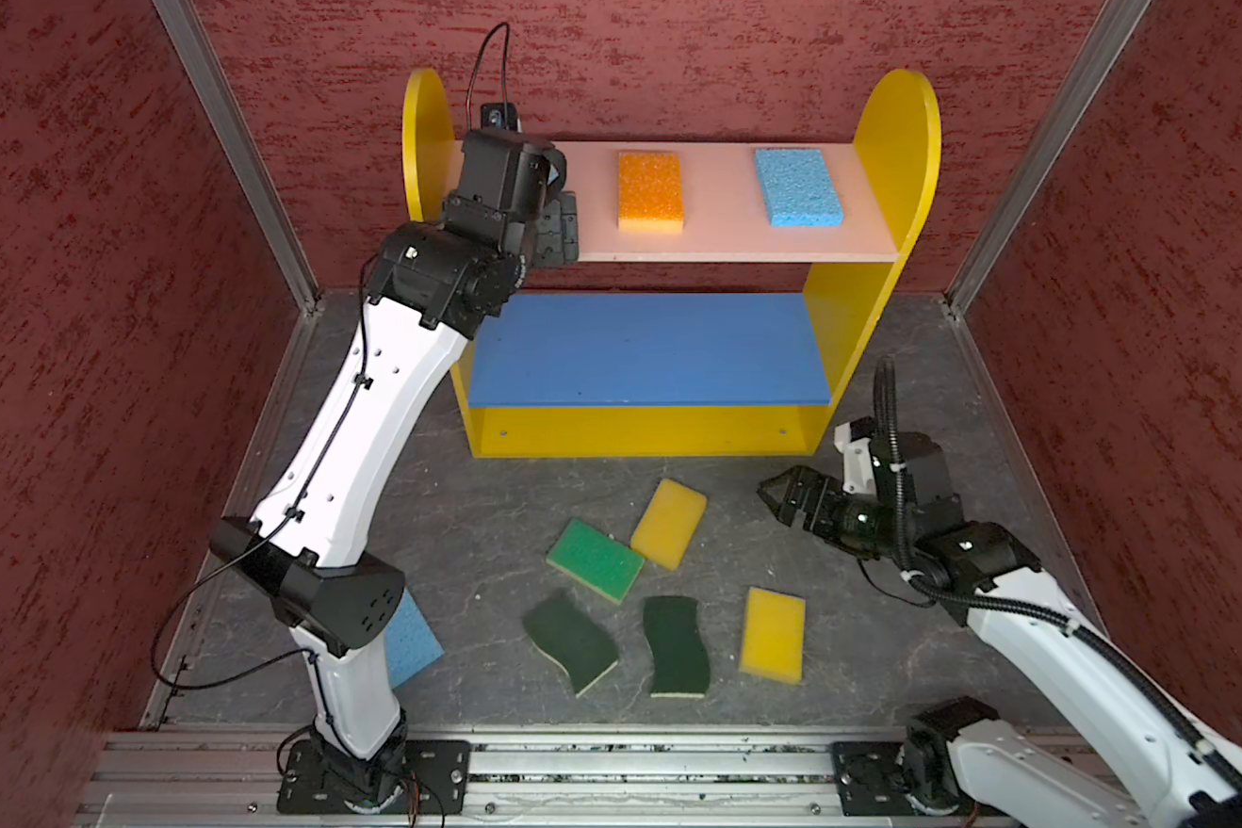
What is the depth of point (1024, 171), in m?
1.042
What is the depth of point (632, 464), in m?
1.012
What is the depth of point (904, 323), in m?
1.202
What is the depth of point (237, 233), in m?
1.052
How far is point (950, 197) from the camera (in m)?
1.106
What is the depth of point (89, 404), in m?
0.747
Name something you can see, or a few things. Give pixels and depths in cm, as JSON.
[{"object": "orange scourer yellow sponge", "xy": [649, 185], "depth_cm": 74.9}, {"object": "blue sponge on shelf", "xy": [799, 191], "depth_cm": 75.2}, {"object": "yellow foam sponge front", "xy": [772, 646], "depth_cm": 83.9}, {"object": "aluminium base rail", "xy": [529, 795], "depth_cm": 75.3}, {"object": "green scourer yellow sponge", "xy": [601, 563], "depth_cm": 90.3}, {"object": "plain yellow foam sponge", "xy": [665, 530], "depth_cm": 94.2}]
